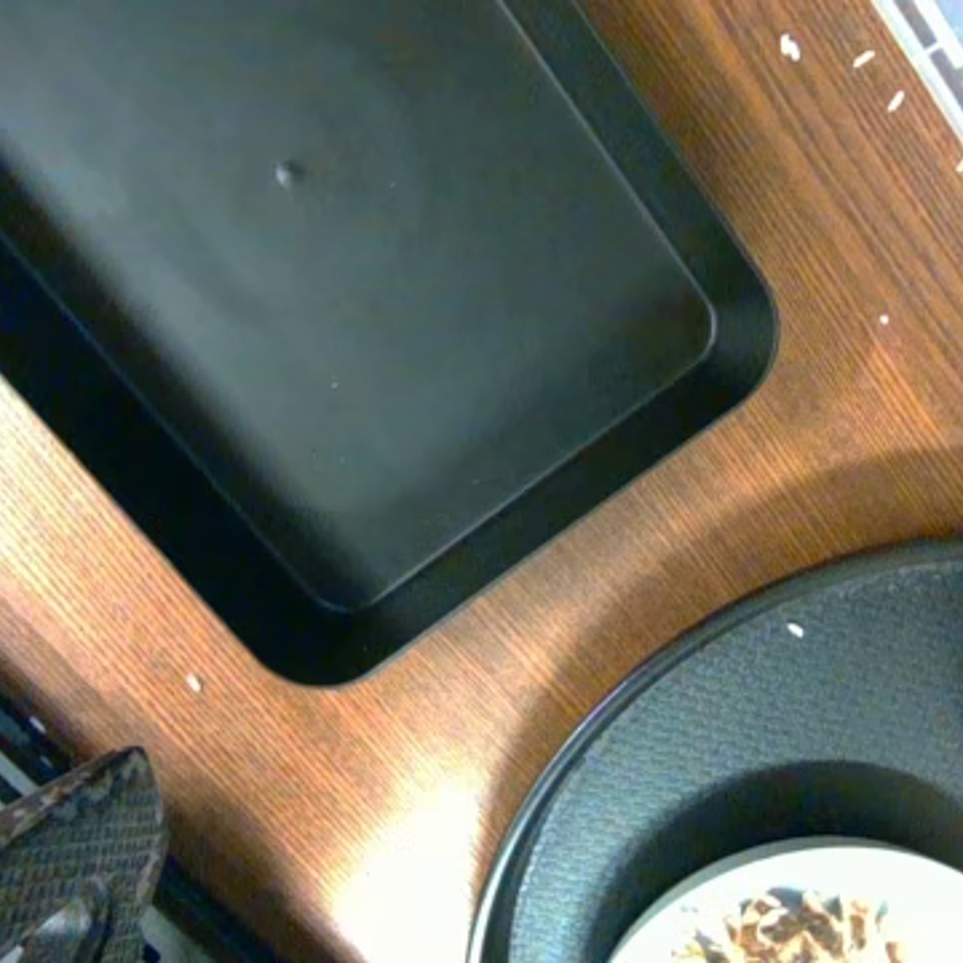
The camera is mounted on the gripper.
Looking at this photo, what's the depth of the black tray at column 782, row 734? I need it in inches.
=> 12.7 inches
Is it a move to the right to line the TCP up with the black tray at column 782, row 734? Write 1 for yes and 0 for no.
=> 1
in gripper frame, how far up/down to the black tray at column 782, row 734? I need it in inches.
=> 6.0 inches down
